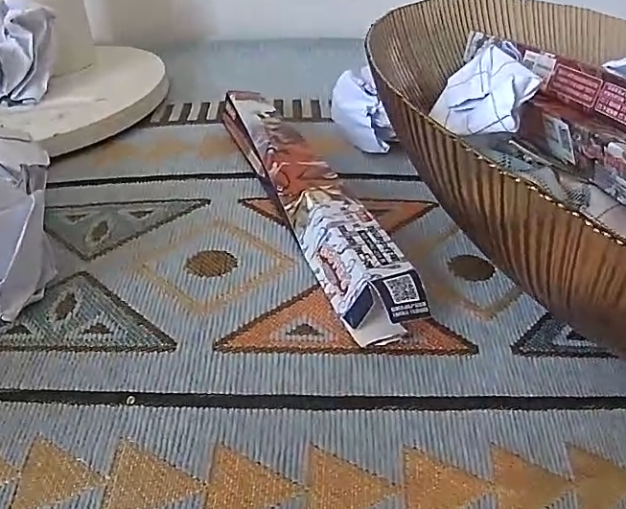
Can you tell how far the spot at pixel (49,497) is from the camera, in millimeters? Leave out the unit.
138
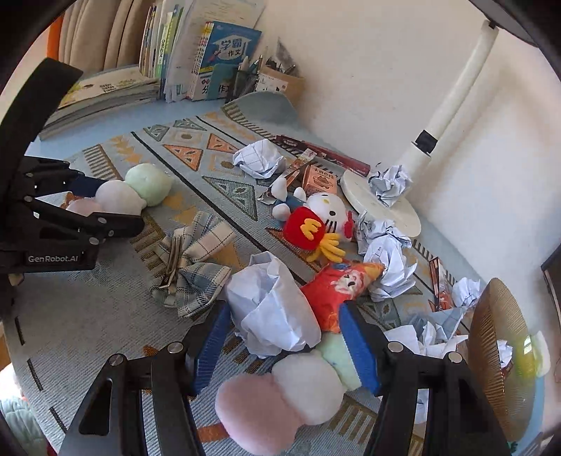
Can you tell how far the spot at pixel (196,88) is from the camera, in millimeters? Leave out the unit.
363
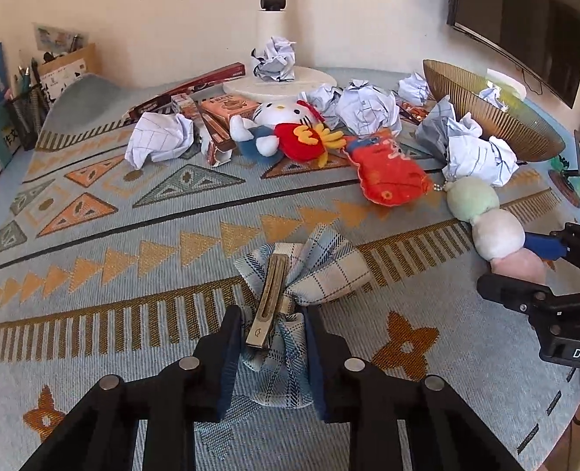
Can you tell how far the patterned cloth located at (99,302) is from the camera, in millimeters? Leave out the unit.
123
